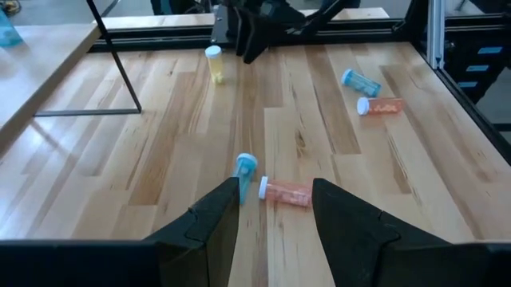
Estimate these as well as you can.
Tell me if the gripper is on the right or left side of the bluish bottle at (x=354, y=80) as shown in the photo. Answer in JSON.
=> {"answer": "left"}
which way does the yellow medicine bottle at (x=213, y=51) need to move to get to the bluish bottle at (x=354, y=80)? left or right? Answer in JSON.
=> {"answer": "right"}
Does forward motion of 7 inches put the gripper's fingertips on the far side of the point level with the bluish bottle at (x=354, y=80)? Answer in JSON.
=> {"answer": false}
